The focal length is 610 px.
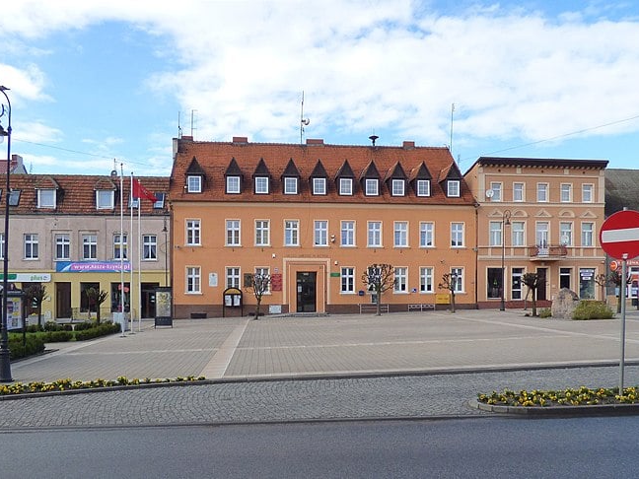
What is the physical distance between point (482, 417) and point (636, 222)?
3.77 metres

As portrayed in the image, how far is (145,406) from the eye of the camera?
32.4ft

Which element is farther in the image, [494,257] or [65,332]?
[494,257]

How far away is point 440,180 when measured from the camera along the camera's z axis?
147ft

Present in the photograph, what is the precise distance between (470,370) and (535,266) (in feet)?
112

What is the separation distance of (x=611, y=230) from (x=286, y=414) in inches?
228

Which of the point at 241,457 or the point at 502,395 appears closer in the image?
the point at 241,457

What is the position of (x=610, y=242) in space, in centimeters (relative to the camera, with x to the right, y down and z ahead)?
(457, 5, 944)

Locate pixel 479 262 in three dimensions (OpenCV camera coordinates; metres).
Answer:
(11.65, 1.68, 43.96)

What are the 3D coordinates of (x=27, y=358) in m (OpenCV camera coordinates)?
(-8.80, 3.58, 18.56)

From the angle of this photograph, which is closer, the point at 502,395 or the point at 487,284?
the point at 502,395

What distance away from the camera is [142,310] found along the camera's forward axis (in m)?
43.0

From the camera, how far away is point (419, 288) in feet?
142

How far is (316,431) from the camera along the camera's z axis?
8.04m

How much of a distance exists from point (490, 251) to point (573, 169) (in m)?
8.91

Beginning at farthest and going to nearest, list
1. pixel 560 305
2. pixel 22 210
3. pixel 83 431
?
pixel 22 210
pixel 560 305
pixel 83 431

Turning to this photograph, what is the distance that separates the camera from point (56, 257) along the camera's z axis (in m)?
42.1

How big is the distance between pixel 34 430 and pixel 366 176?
36844 millimetres

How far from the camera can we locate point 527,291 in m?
44.5

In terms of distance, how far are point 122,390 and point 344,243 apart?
1273 inches

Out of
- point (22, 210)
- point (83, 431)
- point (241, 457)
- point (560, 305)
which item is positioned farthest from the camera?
point (22, 210)

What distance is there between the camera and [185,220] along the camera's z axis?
42.1 metres

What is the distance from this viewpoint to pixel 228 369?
14.1 m
